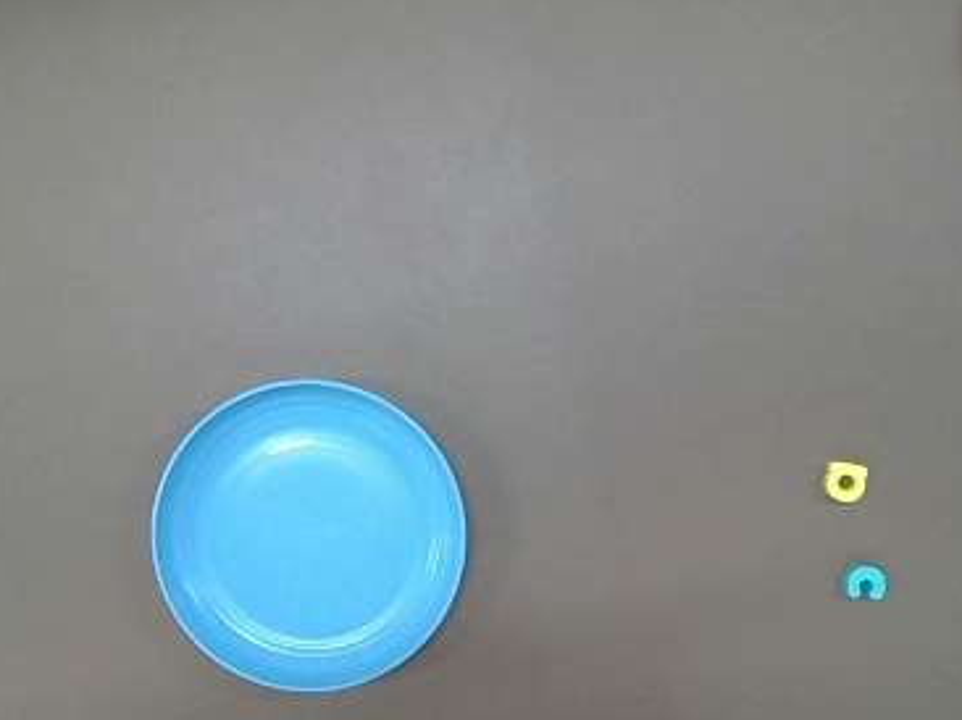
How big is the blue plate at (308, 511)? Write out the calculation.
Actual size ≈ 19.6 cm
Edge pixels: (153, 536), (463, 536)
Size in pixels = 463 - 153 = 310 px
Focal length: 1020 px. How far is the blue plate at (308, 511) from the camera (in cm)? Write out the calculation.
Distance from the camera = focal length * actual size / size in pixels = 1020 * 19.6 / 310 = 64.5 cm
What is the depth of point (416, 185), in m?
0.65
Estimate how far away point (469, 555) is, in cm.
66.3
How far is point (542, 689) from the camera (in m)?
0.67
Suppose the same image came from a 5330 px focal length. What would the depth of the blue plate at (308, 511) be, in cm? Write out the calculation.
Distance from the camera = focal length * actual size / size in pixels = 5330 * 19.6 / 310 = 337.0 cm
